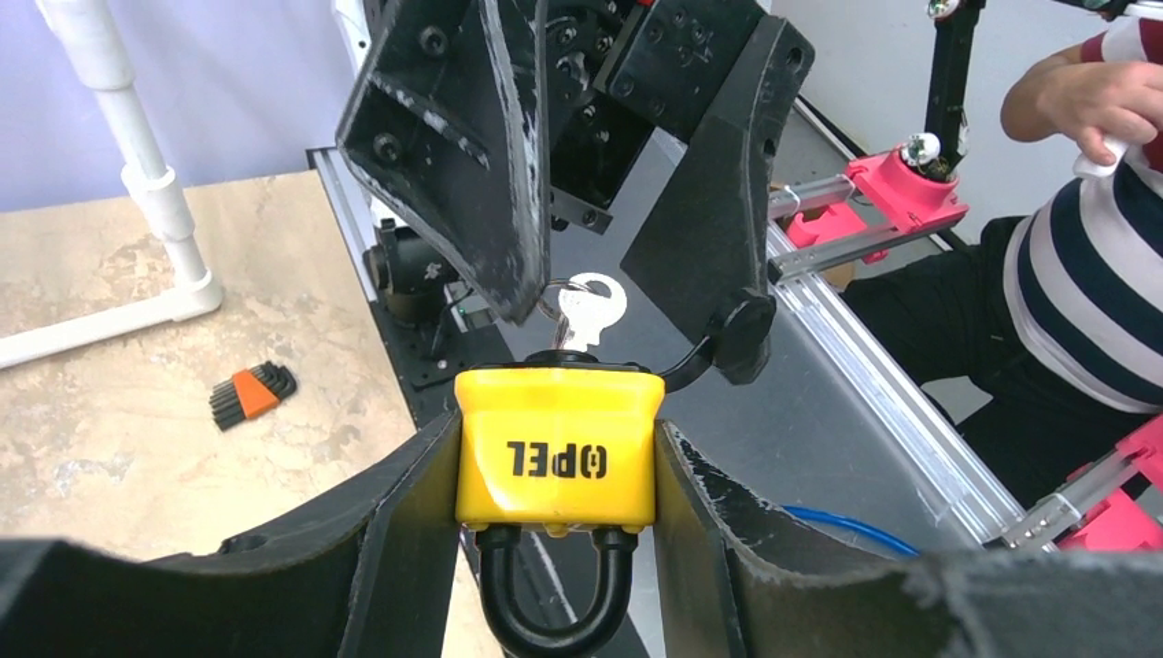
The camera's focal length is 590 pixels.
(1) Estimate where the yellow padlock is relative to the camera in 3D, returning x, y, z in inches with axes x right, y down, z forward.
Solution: [-0.3, 0.7, 4.9]
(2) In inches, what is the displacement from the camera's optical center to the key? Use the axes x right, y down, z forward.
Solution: [0.0, -0.2, 5.8]
